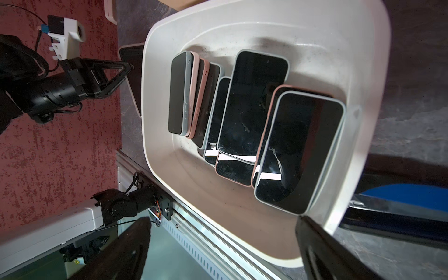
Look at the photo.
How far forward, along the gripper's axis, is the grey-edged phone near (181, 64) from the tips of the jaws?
10.6 in.

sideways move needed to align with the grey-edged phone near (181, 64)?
3.2 in left.

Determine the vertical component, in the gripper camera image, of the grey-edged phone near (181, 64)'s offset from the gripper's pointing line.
2.7 in up.

